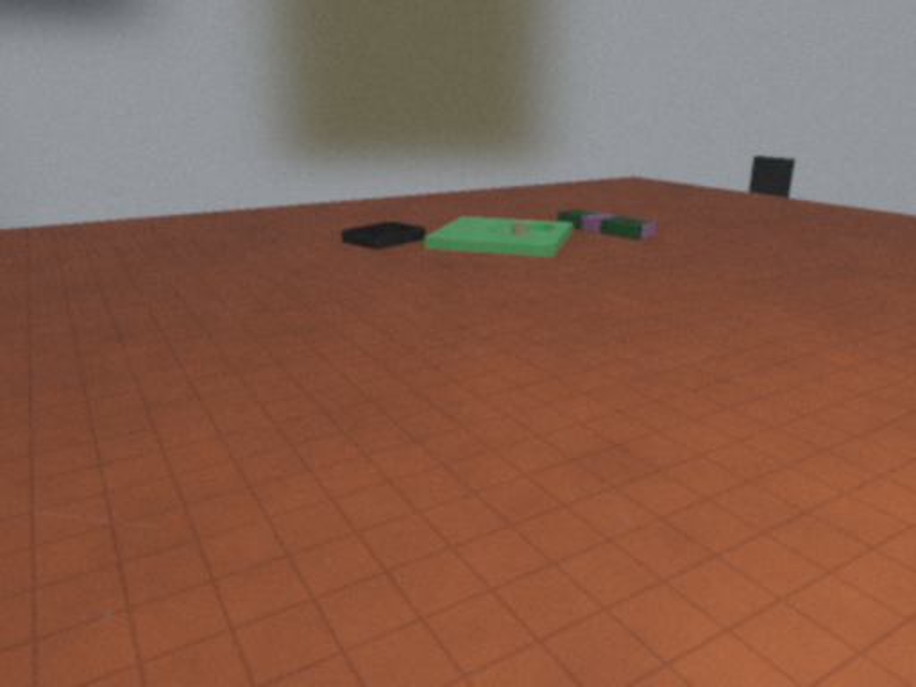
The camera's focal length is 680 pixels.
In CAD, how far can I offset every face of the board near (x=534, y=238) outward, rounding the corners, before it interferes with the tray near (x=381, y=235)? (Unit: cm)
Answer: 1.5
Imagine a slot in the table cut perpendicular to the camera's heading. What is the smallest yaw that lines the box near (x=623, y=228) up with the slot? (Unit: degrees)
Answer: 50
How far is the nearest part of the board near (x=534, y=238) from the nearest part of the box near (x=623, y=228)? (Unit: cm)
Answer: 1.8
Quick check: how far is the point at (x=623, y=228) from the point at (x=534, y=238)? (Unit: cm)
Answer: 12.1
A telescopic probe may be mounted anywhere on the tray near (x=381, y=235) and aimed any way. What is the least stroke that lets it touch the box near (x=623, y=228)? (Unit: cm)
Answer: 17.4
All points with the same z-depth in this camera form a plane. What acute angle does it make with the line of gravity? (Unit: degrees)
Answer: 20
